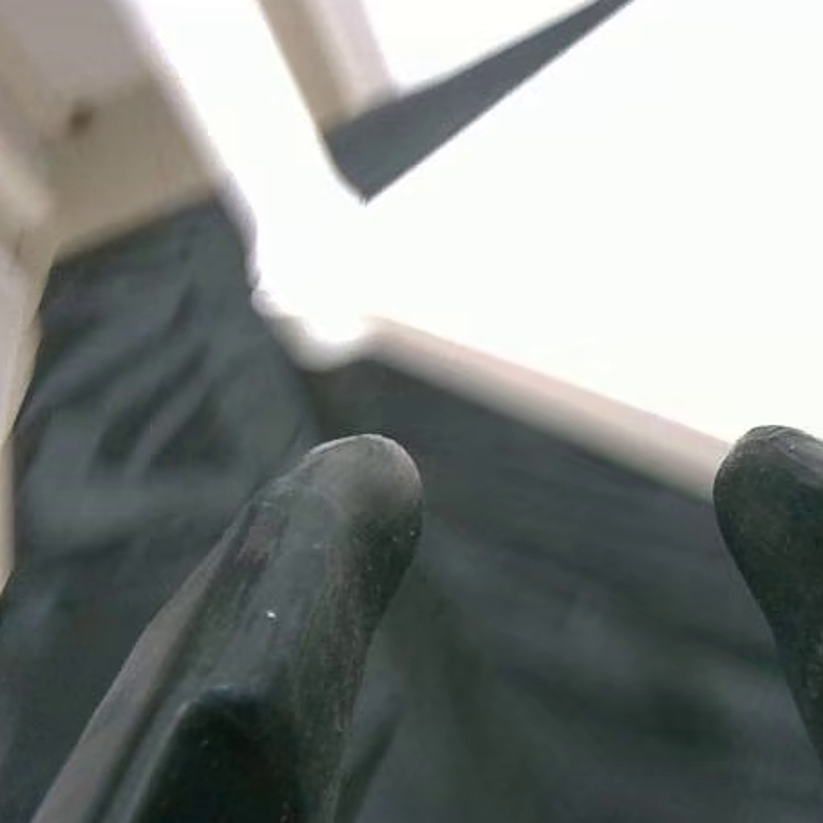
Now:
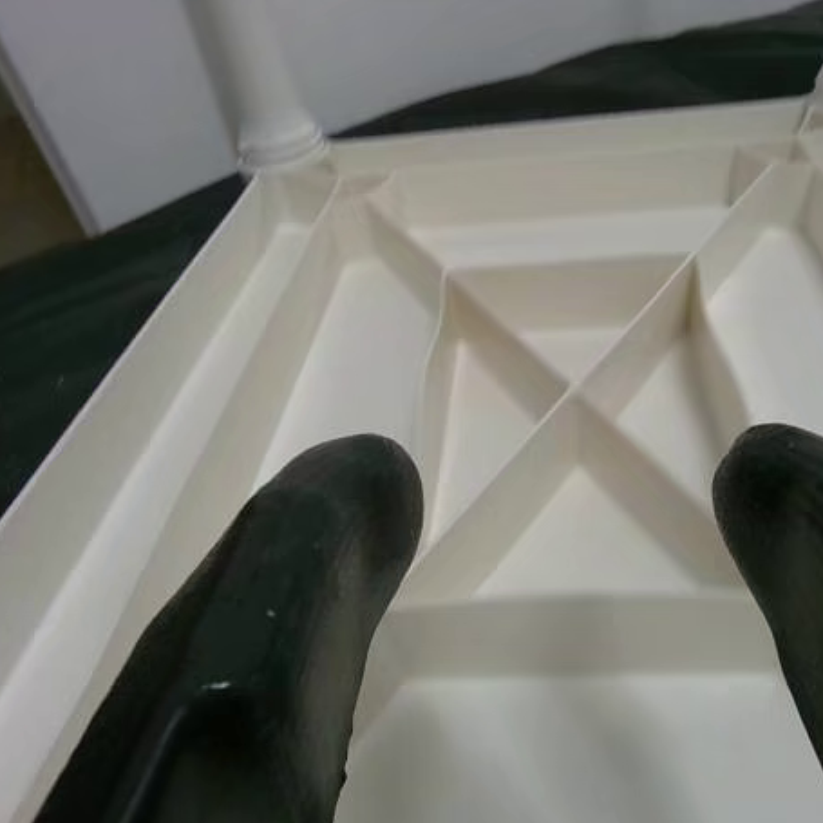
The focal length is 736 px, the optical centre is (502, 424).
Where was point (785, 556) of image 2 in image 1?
on the gripper
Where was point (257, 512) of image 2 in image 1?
on the gripper
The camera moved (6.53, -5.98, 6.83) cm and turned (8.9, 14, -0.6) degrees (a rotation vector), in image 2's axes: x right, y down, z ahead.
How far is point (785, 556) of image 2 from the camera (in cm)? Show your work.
In image 1: it moves with the camera, so can't triangulate
Depth by eye ~ 8.2 cm
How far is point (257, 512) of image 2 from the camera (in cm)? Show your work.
In image 1: it moves with the camera, so can't triangulate
Depth by eye ~ 7.2 cm
